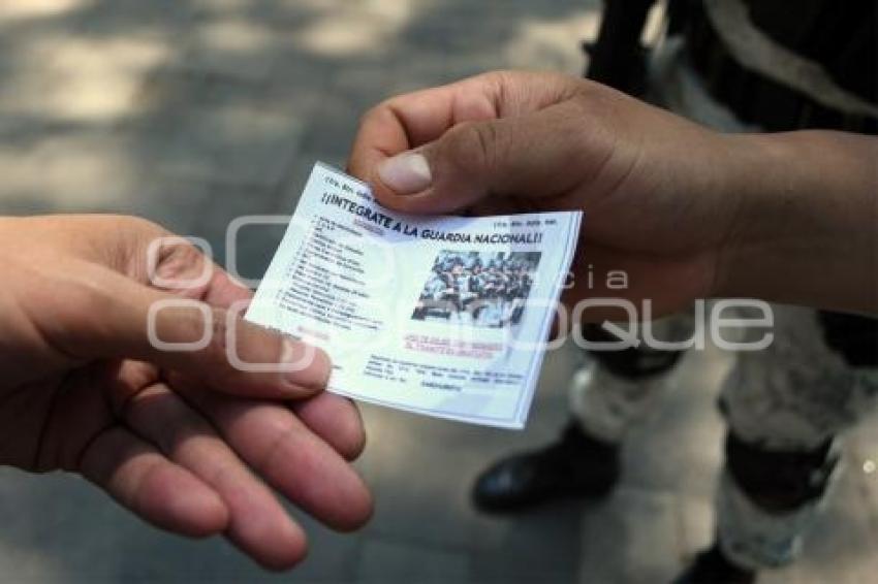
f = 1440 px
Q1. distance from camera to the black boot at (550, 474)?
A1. 249 cm

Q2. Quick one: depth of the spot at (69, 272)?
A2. 158 cm

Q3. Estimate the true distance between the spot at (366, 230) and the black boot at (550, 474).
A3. 89 cm

